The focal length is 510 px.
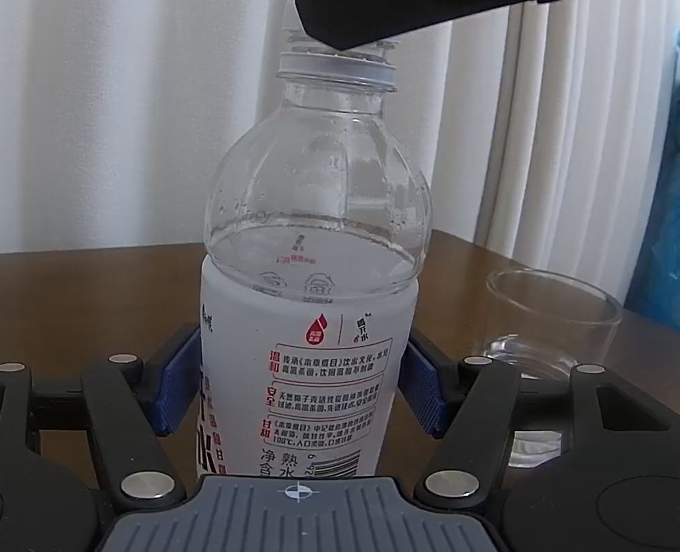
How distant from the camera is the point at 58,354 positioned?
27.1 centimetres

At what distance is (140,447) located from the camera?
7.1cm

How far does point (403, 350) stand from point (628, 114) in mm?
1137

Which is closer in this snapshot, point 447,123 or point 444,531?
point 444,531

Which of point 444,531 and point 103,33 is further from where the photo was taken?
point 103,33

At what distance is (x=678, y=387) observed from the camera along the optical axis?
34.2cm

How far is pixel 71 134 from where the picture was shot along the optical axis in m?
0.42

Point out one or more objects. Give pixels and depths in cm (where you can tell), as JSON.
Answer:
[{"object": "glass", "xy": [549, 326]}, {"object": "bottle", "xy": [310, 354], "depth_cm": 11.6}]

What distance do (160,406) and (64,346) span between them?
0.22 metres

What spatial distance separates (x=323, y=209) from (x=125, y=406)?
59 mm

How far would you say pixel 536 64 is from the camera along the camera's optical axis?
687 millimetres

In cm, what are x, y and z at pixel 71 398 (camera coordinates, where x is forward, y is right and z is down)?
(8.5, -4.9, 2.4)

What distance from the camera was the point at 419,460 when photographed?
0.24 m

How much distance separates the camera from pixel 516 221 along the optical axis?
77.3 cm

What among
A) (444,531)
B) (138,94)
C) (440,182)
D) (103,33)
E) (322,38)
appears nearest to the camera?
(444,531)

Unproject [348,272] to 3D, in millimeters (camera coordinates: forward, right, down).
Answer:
(115, 2, -1)

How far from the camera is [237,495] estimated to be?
6.4 cm

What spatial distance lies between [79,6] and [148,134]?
0.14 metres
